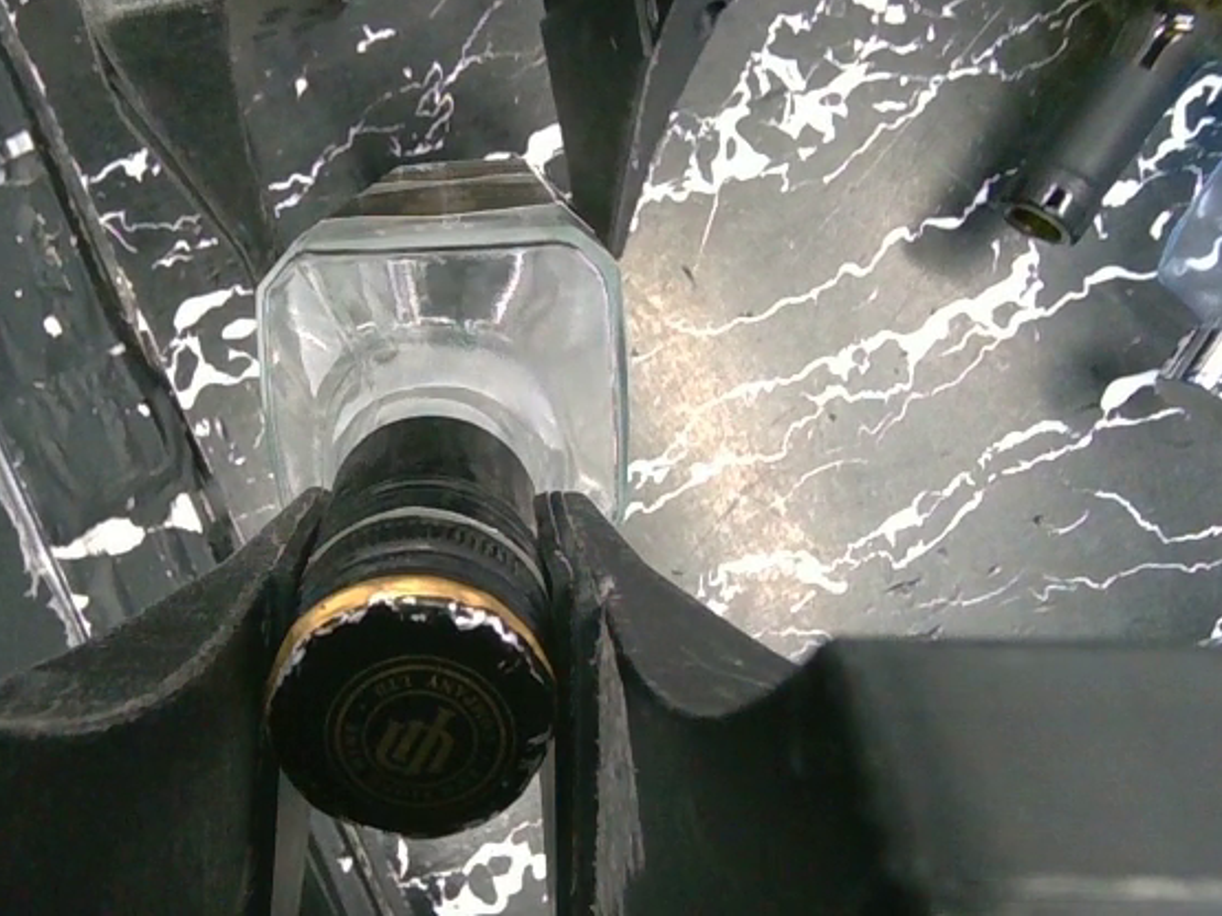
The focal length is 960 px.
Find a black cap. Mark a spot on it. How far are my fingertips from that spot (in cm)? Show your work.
Where the fingertips would meet: at (442, 510), depth: about 14.9 cm
Black cap: at (410, 712), depth: about 9.7 cm
Forward = object depth - fingertip depth = 9.7 - 14.9 = -5.2 cm
Right of the fingertips: about -0.1 cm
Down from the fingertips: about 1.4 cm
Straight-line distance = sqrt(forward^2 + right^2 + down^2) = sqrt((-5.2)^2 + (-0.1)^2 + 1.4^2) = 5.4 cm
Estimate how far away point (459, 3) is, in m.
0.377
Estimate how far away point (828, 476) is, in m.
0.370
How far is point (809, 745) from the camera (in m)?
0.039
